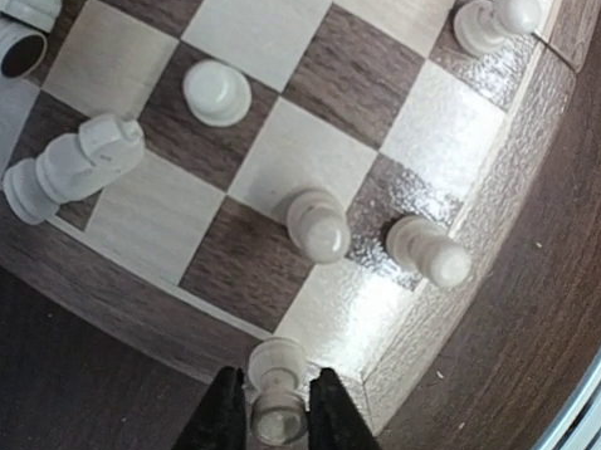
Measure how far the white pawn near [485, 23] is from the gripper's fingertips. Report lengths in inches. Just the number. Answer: 4.2
